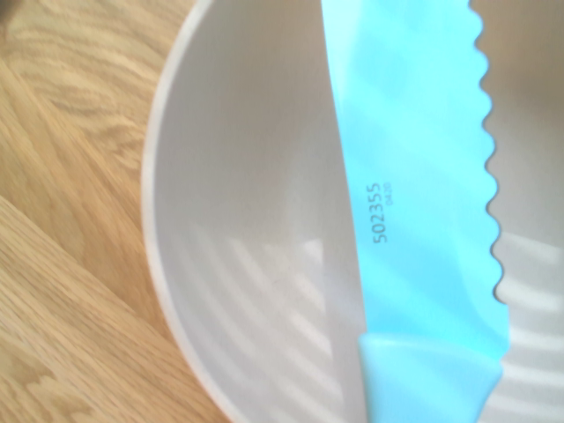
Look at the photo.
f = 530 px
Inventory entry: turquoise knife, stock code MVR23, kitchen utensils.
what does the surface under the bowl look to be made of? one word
Wood
What distance separates the bowl near x=238, y=219 from the camera? [centimeters]
In camera coordinates, the bowl near x=238, y=219 has a depth of 19.5 cm.
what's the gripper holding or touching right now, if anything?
No gripper fingers are in view, so nothing can be seen being held or touched.
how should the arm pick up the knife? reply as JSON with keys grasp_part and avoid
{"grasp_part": "handle", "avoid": "serrated edge"}
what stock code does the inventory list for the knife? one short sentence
The knife's stock code is MVR23.
